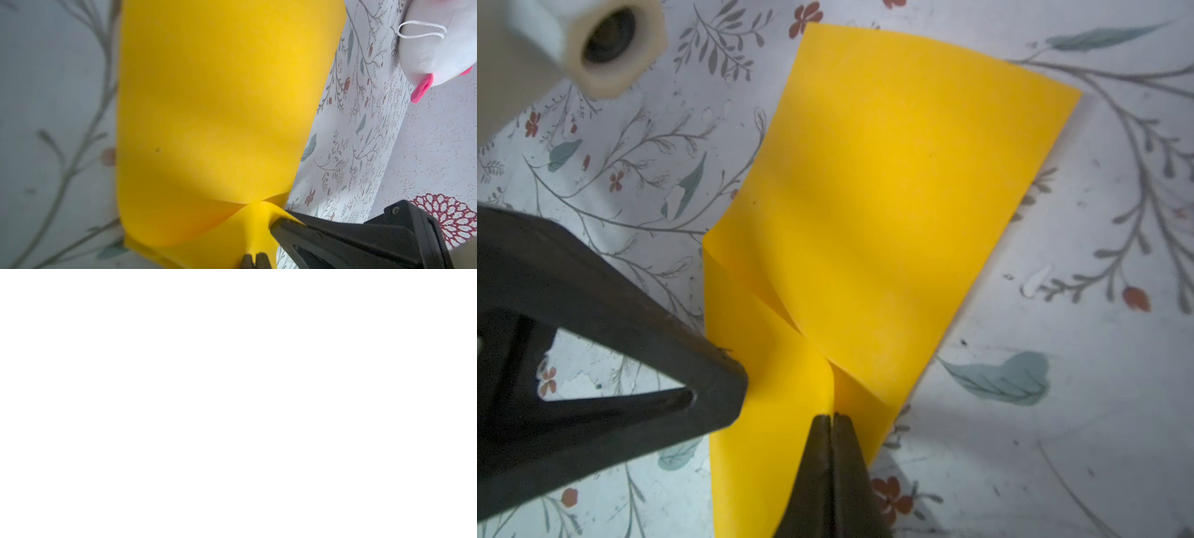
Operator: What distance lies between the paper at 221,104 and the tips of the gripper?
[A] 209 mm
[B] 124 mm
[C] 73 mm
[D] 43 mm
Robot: C
